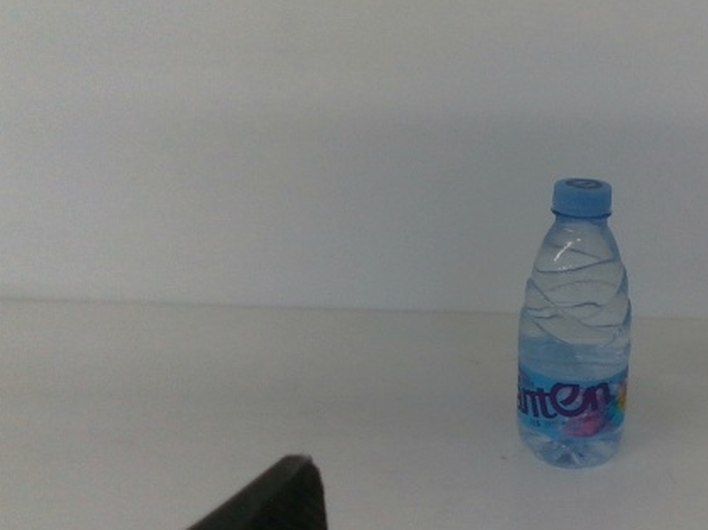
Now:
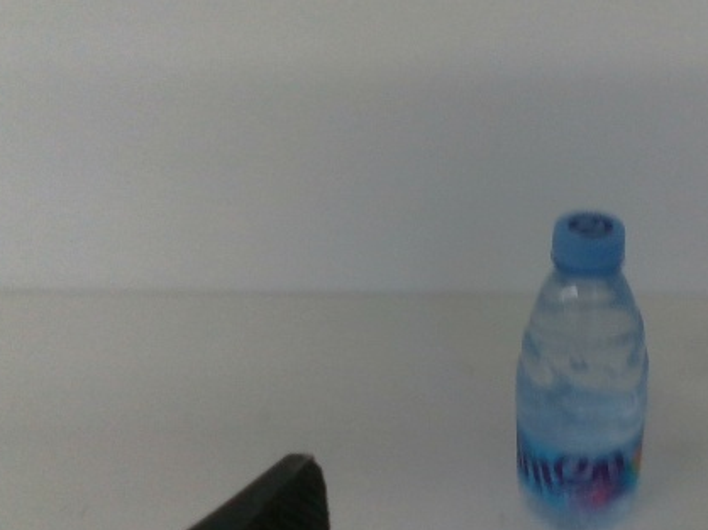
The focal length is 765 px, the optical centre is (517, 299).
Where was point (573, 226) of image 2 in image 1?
[569, 183]
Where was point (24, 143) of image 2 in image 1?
[98, 159]
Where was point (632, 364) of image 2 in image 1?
[618, 304]
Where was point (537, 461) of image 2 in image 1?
[535, 392]
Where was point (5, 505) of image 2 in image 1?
[57, 438]
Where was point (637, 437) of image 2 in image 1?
[623, 375]
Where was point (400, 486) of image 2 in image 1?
[412, 435]
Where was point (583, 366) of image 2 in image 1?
[576, 300]
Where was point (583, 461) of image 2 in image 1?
[575, 389]
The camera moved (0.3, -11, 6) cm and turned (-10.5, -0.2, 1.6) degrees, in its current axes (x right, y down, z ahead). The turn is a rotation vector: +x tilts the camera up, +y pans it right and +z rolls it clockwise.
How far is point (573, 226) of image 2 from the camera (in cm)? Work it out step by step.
Match in image 1: (569, 183)
Lens distortion: small
Corrected for the turn = (569, 183) rotated by (10.5, 0.2, -1.6) degrees = (569, 32)
Disparity in y = 32 - 226 = -194 px
Pixels from centre = 32 - 299 = -267 px
Depth = (focal length * move down - pixels from centre * move ahead) / disparity = (765 * (-11) - (-267) * 6) / (-194) = (-8415 - (-1602)) / (-194) = -6813 / (-194) = 35.1 cm
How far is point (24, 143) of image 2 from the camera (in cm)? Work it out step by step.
Match in image 1: (98, 159)
Lens distortion: small
Corrected for the turn = (98, 159) rotated by (10.5, 0.2, -1.6) degrees = (74, 20)
Disparity in y = 20 - 143 = -123 px
Pixels from centre = 20 - 299 = -279 px
Depth = (focal length * move down - pixels from centre * move ahead) / disparity = (765 * (-11) - (-279) * 6) / (-123) = (-8415 - (-1674)) / (-123) = -6741 / (-123) = 54.8 cm
